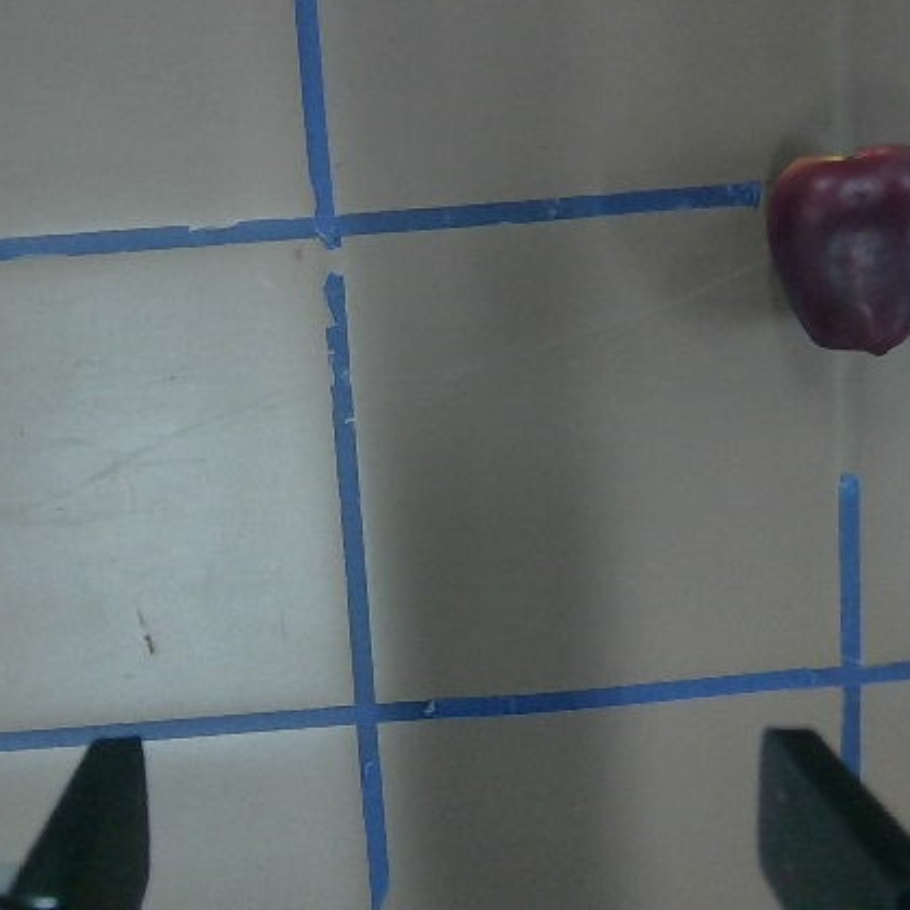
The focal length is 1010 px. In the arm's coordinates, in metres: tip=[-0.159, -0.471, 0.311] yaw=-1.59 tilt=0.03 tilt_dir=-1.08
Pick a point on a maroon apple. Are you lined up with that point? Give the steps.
Maroon apple: at (867, 226)
Where the gripper would land: (385, 446)
Offset right in the image ≈ 0.192 m
Offset up in the image ≈ 0.096 m
Image right, in the arm's axes = (cos(yaw), sin(yaw)) = (cos(-1.59), sin(-1.59)) = (-0.019, -1.000)
Image up, in the arm's axes = (-sin(yaw), cos(yaw)) = (1.000, -0.019)
Move = offset right × image right + offset up × image up = 0.192 × (-0.019, -1.000) + 0.096 × (1.000, -0.019) = (0.092, -0.194) m
Goal = tip + move = (-0.159, -0.471) + (0.092, -0.194) = (-0.067, -0.665) m
Length of the move = √(0.092² + (-0.194)²) = 0.215 m
Lined up (within 0.02 m)? 0.215 ≥ 0.02, so no
